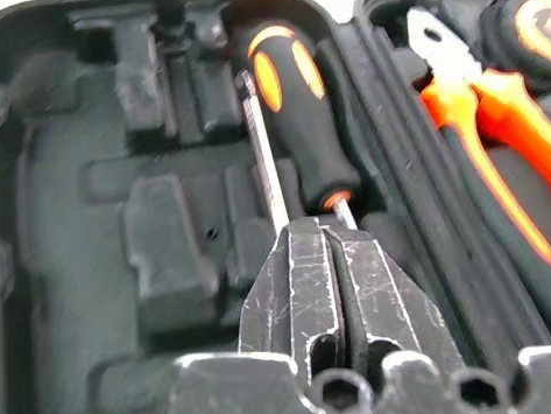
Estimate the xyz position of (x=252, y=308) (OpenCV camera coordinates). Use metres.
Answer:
(-0.004, 0.015, 0.070)

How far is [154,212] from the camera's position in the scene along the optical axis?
142 millimetres

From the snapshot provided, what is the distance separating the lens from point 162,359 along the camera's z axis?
0.430 feet

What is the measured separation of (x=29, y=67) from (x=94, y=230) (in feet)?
0.256

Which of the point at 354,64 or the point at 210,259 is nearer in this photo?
the point at 210,259

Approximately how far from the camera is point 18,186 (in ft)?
0.525

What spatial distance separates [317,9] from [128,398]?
0.160 meters

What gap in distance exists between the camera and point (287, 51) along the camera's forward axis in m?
0.181

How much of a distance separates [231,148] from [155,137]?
0.092 feet

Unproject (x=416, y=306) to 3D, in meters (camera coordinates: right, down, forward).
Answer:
(0.021, 0.015, 0.067)

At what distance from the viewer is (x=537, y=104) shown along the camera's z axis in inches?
7.00

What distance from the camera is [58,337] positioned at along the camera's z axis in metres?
0.133

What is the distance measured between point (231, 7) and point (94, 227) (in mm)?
110

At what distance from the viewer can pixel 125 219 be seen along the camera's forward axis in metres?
0.141

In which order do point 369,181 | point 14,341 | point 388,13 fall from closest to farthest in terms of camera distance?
1. point 14,341
2. point 369,181
3. point 388,13

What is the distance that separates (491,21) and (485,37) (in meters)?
0.011

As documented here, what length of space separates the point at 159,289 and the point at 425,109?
0.359 feet

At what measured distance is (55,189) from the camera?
6.38 inches

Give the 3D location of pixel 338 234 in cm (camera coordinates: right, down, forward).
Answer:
(1.1, 0.5, 8.4)

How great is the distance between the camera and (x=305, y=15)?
0.196m

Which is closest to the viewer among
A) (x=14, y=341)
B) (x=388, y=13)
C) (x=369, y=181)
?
(x=14, y=341)

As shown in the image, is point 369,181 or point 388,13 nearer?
point 369,181

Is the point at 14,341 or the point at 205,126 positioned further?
the point at 205,126
